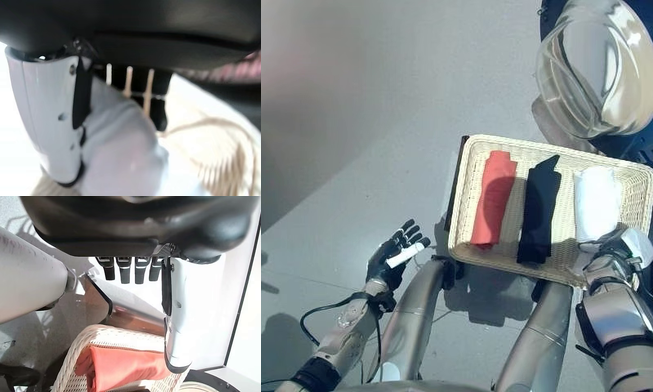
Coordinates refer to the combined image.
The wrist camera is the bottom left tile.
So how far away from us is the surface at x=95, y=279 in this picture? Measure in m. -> 0.600m
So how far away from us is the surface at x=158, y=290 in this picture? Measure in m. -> 0.865m
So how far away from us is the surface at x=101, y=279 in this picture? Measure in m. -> 0.618m
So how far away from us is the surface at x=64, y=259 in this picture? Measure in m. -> 0.516m
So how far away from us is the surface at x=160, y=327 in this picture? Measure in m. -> 0.363m
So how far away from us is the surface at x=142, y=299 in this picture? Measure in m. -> 0.796m
